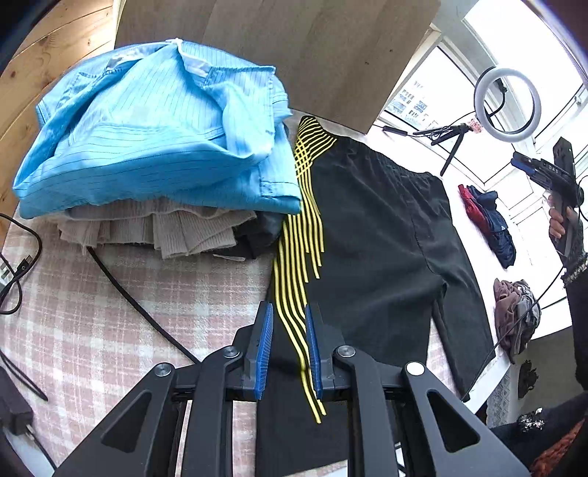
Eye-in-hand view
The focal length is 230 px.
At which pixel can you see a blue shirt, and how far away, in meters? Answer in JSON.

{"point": [154, 147], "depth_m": 0.099}

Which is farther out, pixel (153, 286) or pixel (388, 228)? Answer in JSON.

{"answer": "pixel (388, 228)"}

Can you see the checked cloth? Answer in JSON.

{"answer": true}

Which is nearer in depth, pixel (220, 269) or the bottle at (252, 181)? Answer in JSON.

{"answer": null}

